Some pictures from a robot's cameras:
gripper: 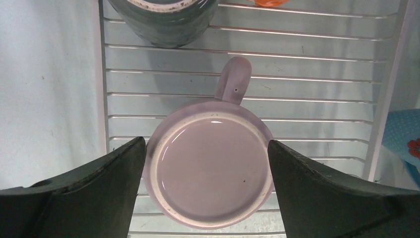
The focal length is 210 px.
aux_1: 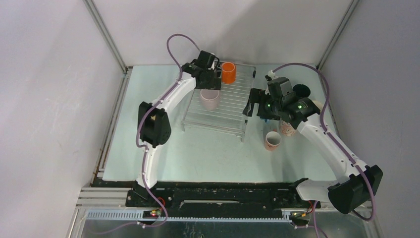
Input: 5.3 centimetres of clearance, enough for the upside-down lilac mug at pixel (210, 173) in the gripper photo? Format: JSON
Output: {"result": false}
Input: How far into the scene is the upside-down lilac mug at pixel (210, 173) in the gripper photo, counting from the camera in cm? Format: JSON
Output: {"result_cm": 15.4}
